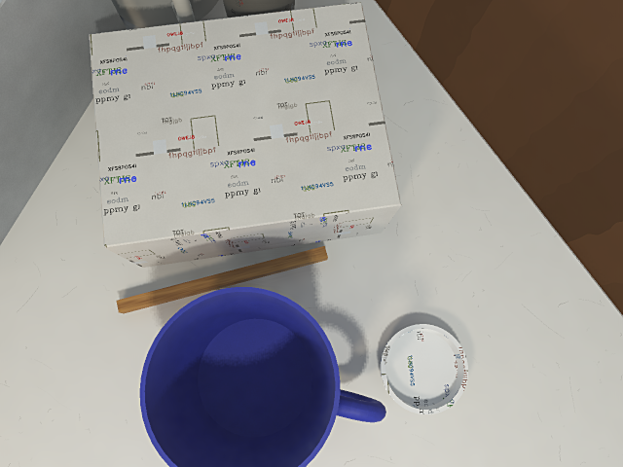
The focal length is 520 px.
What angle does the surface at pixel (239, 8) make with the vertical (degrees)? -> 1
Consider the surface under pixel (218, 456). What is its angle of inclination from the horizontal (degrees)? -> 85
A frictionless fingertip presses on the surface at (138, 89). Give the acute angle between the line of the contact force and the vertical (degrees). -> 0
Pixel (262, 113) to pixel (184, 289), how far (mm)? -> 124
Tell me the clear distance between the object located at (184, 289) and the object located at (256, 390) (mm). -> 20
